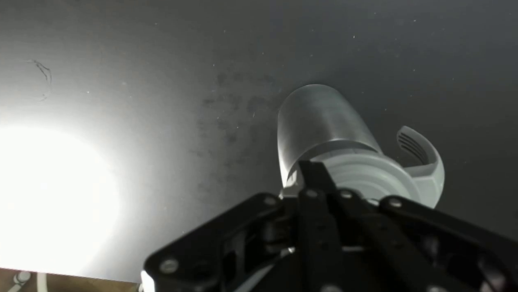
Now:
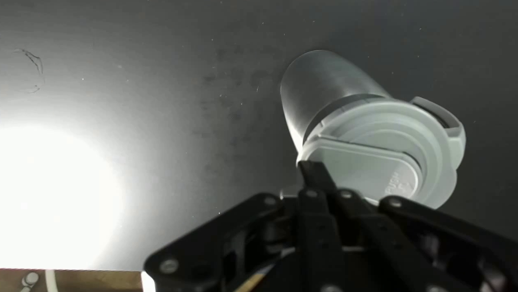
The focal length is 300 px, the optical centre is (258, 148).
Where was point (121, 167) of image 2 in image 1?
[117, 178]
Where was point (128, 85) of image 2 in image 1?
[131, 101]
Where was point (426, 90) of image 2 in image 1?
[418, 128]
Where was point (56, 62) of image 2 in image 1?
[65, 74]
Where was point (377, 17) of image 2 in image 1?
[373, 56]
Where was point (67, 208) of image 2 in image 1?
[61, 213]
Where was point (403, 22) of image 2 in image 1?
[398, 62]
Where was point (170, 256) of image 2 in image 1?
on the gripper
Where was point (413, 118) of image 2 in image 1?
[381, 169]
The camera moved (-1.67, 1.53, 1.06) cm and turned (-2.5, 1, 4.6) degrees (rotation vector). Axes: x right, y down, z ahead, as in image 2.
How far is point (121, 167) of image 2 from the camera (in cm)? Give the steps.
Match in image 1: (117, 178)
Lens distortion: small
With the camera's turn undone = (117, 178) rotated by (2.5, -1, -4.6) degrees = (114, 176)
Parallax in y = 176 - 167 = 9 px, too small to triangulate
Depth by eye ≈ 45.8 cm
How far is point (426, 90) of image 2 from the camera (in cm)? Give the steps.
Match in image 1: (418, 128)
Lens distortion: small
With the camera's turn undone = (418, 128) rotated by (2.5, -1, -4.6) degrees = (409, 103)
Parallax in x = 409 - 426 = -17 px
Pixels from centre = 409 - 258 = 151 px
Depth = (focal length × move right - pixels from centre × move ahead) / parallax = (300 × (-1.67) - 151 × 1.06) / (-17) = (-501 - 160.06) / (-17) = -661.06 / (-17) = 38.9 cm
